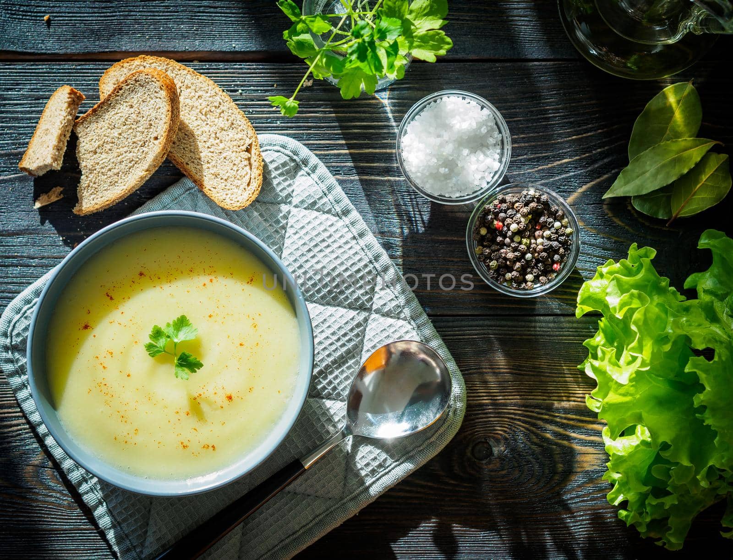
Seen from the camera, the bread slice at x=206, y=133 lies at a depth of 15.3 inches.
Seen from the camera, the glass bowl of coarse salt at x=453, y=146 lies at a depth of 15.4 inches.
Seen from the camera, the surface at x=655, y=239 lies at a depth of 16.2 inches.
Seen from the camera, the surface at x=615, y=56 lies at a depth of 15.3 inches.
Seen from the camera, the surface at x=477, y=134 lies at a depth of 15.5 inches.
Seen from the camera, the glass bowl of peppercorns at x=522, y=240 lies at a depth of 15.5 inches.
